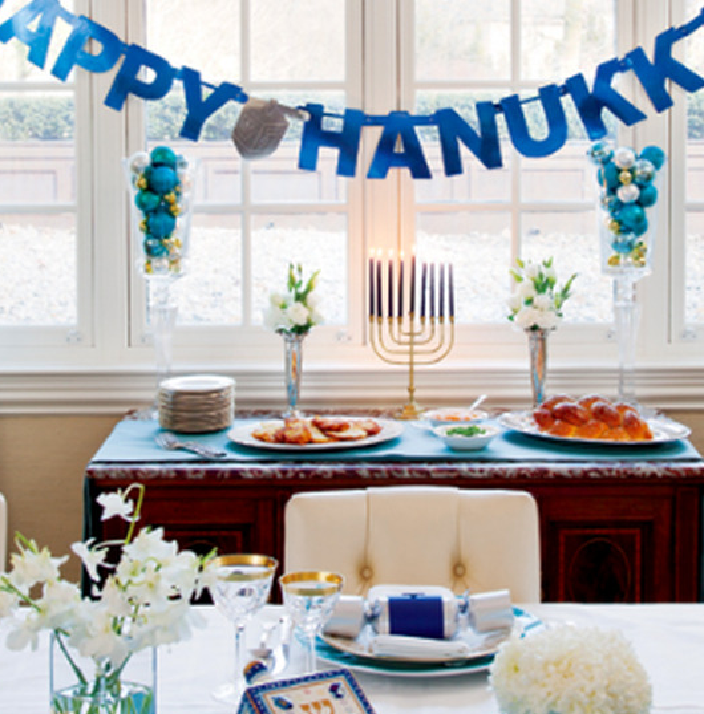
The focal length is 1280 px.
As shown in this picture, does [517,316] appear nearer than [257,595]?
No

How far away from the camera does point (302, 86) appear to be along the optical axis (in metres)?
3.30

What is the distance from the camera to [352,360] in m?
3.31

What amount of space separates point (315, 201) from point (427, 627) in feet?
6.37

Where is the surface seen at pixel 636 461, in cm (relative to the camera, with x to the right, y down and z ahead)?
(58, 21, 258)

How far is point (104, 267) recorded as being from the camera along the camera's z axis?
329 centimetres

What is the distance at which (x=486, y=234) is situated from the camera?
3.31 metres

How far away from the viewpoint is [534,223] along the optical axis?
331 cm

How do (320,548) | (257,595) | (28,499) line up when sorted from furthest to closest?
(28,499) → (320,548) → (257,595)

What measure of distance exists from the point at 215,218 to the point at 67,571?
0.97 meters

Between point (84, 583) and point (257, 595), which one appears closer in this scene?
point (257, 595)

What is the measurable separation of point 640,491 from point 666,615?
0.90 m

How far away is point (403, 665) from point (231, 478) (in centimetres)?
117

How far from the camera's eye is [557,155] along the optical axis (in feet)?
10.8

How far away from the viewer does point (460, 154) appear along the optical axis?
10.6 feet

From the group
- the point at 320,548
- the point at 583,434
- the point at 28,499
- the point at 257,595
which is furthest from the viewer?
the point at 28,499

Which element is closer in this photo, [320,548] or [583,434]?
[320,548]

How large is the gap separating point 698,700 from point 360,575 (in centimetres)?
68

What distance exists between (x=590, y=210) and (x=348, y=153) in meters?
0.65

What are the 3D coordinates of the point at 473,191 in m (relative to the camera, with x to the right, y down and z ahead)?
(0.31, -0.43, 3.31)

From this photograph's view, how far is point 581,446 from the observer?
107 inches

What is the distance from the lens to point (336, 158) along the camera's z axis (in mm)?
3313

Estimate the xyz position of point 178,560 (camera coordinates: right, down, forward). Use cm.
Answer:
(-16, 19, 120)
